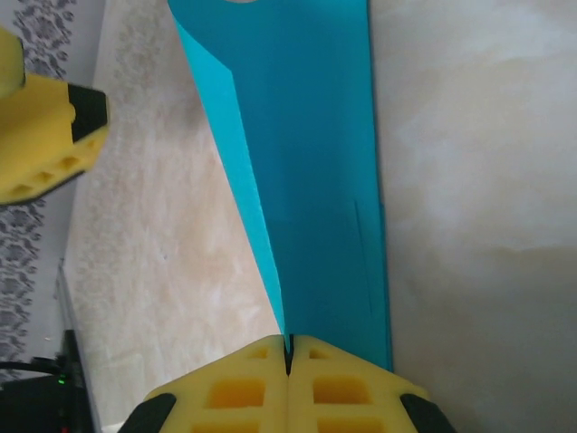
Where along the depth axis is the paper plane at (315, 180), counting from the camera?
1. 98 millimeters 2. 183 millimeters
1.
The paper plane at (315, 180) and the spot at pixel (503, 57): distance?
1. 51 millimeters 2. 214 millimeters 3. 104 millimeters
1.
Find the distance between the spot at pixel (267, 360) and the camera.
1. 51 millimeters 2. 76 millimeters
2.
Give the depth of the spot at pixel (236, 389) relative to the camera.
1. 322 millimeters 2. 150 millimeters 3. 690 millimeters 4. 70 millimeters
4.
